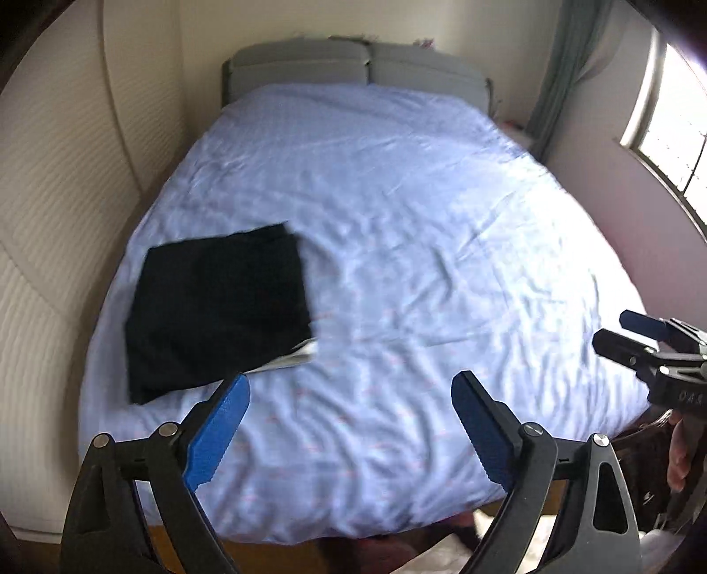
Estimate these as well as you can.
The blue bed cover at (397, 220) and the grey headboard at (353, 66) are 54.2 inches apart.
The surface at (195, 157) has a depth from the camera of 31.6 inches.
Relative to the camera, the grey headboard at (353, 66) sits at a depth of 47.7 inches.
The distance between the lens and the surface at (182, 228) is 22.9 inches.
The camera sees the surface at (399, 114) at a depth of 42.8 inches.
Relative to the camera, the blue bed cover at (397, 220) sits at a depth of 24.2 inches.
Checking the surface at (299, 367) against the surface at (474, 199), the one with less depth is the surface at (299, 367).
